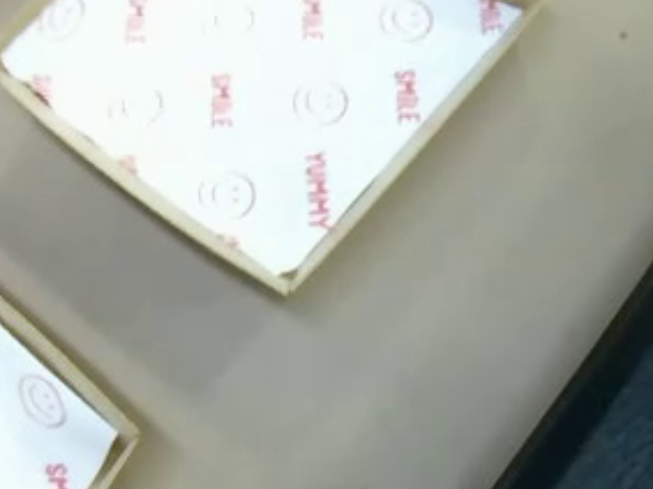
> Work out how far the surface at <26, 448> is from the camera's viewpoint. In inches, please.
9.7 inches.
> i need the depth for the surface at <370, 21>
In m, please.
0.285 meters.
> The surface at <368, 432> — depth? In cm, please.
24.8 centimeters.
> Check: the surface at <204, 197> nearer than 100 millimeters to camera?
No.
